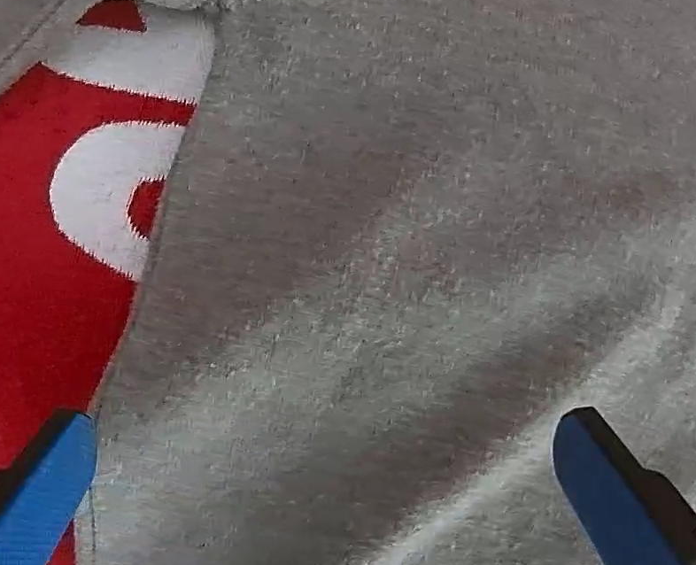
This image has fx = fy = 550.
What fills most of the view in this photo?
A fuzzy, wrinkled grey fabric fills most of the view.
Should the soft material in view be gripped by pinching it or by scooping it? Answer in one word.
Pinching
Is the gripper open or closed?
It is open.
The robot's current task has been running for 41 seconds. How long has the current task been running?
41 seconds
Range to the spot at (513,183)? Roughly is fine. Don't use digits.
sixteen centimetres
